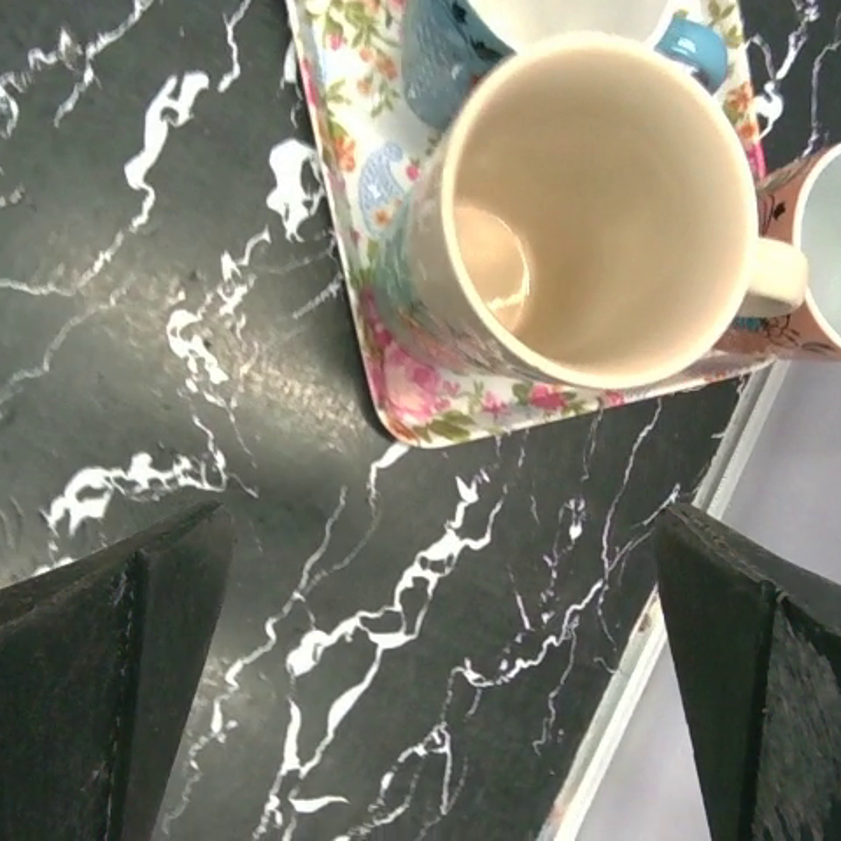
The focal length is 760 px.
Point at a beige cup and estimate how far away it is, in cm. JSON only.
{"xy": [577, 258], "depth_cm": 29.3}
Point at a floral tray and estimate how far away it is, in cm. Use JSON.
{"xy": [442, 407], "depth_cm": 32.9}
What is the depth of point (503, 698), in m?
0.347
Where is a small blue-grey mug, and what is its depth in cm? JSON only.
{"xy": [468, 35], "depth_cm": 22.9}
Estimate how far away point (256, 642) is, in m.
0.308
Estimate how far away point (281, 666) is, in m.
0.311
